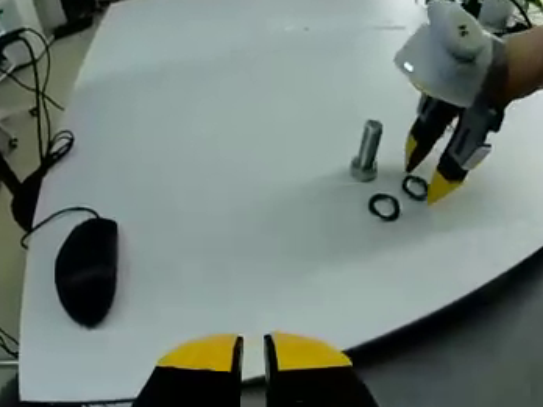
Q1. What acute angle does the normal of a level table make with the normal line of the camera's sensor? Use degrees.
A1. About 39 degrees.

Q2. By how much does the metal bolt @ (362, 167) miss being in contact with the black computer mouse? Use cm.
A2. About 25.3cm.

